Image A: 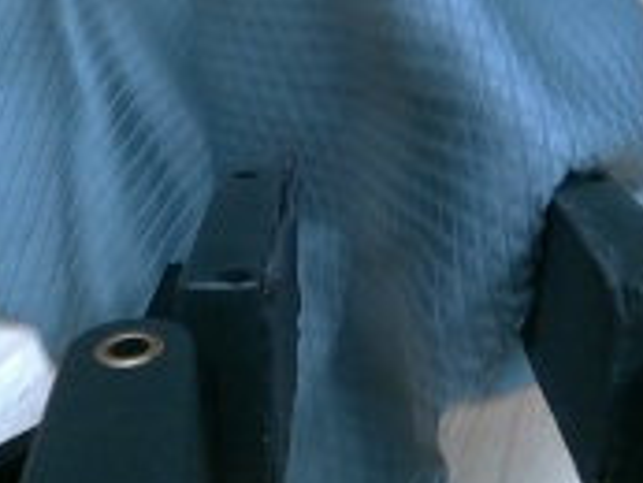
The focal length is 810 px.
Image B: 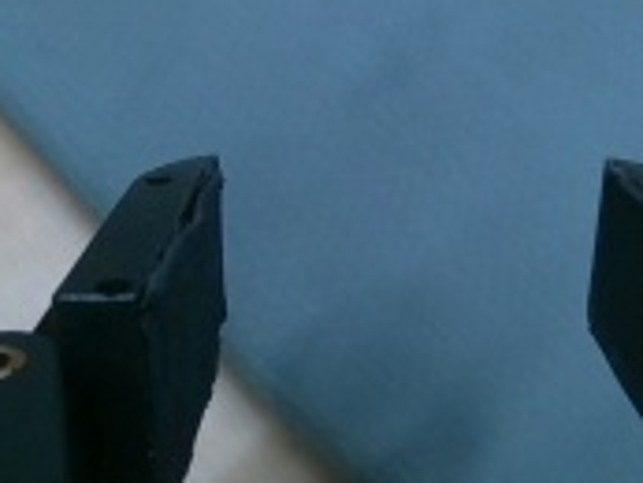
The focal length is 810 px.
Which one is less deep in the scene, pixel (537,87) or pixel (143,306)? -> pixel (143,306)
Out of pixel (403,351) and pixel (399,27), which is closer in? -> pixel (403,351)
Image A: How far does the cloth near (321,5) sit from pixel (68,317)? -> 0.062 meters
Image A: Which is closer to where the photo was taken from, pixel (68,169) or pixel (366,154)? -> pixel (366,154)
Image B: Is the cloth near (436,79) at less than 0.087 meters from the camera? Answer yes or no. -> no
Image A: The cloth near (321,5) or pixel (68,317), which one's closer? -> the cloth near (321,5)
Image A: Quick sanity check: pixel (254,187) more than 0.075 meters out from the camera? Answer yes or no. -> yes
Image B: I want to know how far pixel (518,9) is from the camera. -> 0.175 meters
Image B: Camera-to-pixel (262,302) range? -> 0.146 meters
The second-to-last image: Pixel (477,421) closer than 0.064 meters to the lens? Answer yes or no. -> no
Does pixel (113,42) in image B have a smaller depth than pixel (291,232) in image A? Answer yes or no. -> no
